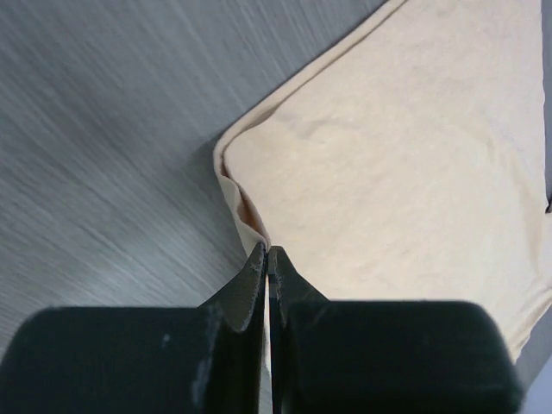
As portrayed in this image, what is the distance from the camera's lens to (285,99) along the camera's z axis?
0.733 feet

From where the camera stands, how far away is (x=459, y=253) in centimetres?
40.0

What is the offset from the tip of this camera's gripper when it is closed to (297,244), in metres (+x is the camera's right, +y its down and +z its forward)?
(0.019, 0.010, 0.115)

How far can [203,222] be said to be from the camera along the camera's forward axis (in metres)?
0.22

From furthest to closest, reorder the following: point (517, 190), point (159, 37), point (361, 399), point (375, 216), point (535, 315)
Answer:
point (535, 315) > point (517, 190) > point (375, 216) > point (159, 37) > point (361, 399)

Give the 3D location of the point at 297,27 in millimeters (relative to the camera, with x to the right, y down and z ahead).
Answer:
(13, -116, 215)

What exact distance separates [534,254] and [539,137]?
0.20m

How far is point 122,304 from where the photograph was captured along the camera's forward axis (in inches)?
8.09

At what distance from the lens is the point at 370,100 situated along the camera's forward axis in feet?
0.86

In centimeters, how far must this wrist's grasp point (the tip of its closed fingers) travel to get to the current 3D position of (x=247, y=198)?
7.1

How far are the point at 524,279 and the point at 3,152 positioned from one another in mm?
658

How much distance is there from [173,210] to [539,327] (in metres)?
0.75

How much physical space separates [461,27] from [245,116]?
224 millimetres

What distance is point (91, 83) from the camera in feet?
0.55

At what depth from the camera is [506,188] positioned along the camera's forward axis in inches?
16.52

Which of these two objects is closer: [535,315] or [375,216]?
[375,216]

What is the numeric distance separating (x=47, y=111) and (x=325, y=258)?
0.21 meters

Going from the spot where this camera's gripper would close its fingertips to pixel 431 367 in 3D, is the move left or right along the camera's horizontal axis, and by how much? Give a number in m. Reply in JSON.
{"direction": "right", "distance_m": 0.017}

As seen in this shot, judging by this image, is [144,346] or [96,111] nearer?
[144,346]

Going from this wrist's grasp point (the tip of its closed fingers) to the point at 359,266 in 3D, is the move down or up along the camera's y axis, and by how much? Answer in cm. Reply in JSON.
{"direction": "down", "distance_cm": 3.4}

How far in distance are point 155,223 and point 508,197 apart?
434 mm

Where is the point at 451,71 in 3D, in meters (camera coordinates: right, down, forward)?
(0.158, -0.125, 0.303)

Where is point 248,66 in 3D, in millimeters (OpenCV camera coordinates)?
(-17, -86, 205)

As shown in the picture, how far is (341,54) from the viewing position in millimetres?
238

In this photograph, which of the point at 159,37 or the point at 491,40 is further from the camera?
the point at 491,40

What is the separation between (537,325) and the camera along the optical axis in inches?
25.05

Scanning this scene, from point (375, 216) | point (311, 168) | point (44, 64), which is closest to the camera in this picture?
point (44, 64)
